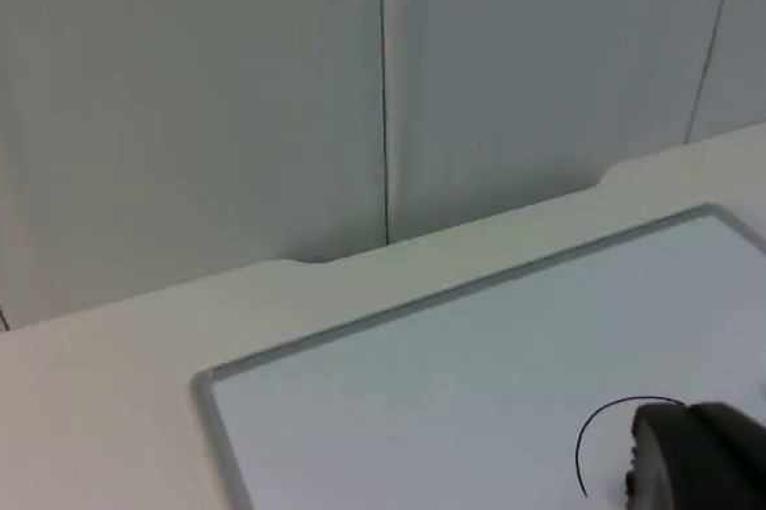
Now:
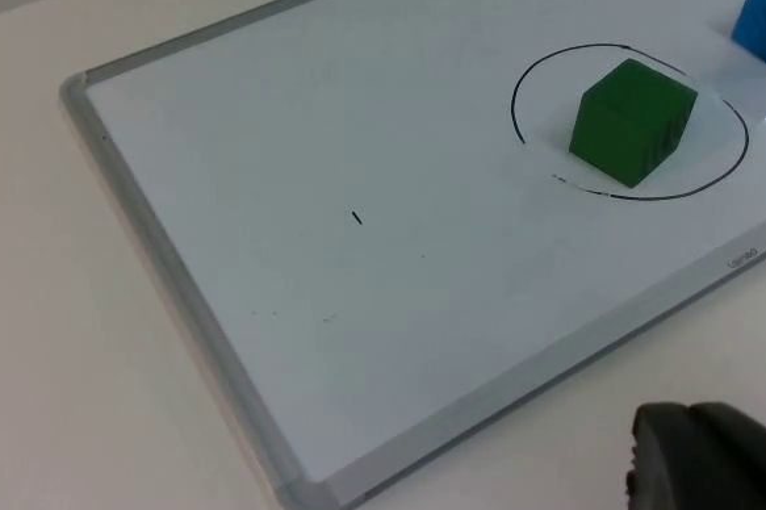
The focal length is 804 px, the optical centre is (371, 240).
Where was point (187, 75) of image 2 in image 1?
[296, 380]
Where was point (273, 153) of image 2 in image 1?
[364, 472]
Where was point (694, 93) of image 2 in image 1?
hidden
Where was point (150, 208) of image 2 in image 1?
out of view
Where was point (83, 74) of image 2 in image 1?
[210, 371]
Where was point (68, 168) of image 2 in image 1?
[190, 465]
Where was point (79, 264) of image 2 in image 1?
out of view
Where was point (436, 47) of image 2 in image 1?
[513, 379]
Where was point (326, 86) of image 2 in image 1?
[414, 407]
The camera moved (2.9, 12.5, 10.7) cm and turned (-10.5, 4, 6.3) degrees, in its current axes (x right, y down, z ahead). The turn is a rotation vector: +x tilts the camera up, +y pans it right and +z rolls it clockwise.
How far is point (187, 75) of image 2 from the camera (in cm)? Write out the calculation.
In image 1: (296, 380)
Lens distortion: small
Corrected for the turn = (296, 380) rotated by (10.5, -4, -6.3) degrees = (248, 242)
Shift in y = 242 - 75 = 167 px
Pixels from centre = 242 - 240 = 2 px
Depth = (focal length * move down - pixels from centre * move ahead) / shift = (804 * 12.5 - 2 * 10.7) / 167 = (10050 - 21.4) / 167 = 10028.6 / 167 = 60.1 cm
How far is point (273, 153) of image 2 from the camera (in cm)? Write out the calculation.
In image 1: (364, 472)
Lens distortion: small
Corrected for the turn = (364, 472) rotated by (10.5, -4, -6.3) degrees = (326, 322)
Shift in y = 322 - 153 = 169 px
Pixels from centre = 322 - 240 = 82 px
Depth = (focal length * move down - pixels from centre * move ahead) / shift = (804 * 12.5 - 82 * 10.7) / 169 = (10050 - 877.4) / 169 = 9172.6 / 169 = 54.3 cm
